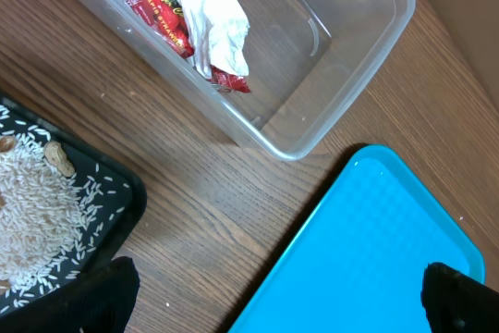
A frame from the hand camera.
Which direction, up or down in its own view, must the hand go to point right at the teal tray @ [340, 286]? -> down
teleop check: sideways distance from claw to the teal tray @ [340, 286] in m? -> right by 0.067
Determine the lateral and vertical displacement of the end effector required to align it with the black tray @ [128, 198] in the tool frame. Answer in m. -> left by 0.122, down by 0.056
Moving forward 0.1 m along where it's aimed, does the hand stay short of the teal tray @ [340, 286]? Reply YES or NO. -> YES.
